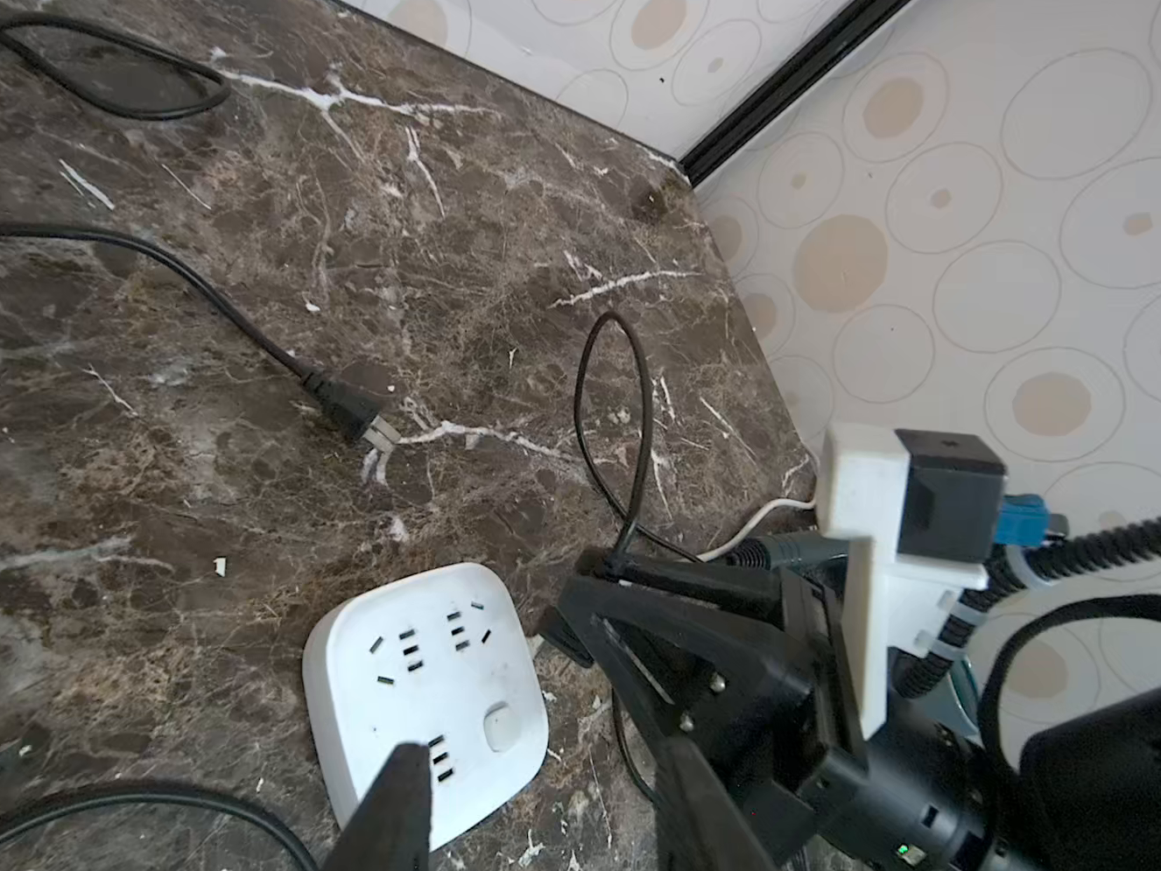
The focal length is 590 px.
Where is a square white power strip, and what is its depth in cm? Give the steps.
Position in the image: (416, 656)
Edge pixels: (315, 744), (536, 678)
Span in pixels = sqrt((536 - 315)**2 + (744 - 678)**2) = 231 px
Physical span ~ 10.0 cm
Distance = focal length * physical span / span in pixels = 590 * 10.0 / 231 = 25.5 cm
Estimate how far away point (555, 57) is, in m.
0.581
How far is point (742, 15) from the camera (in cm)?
60.9
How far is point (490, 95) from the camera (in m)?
0.512
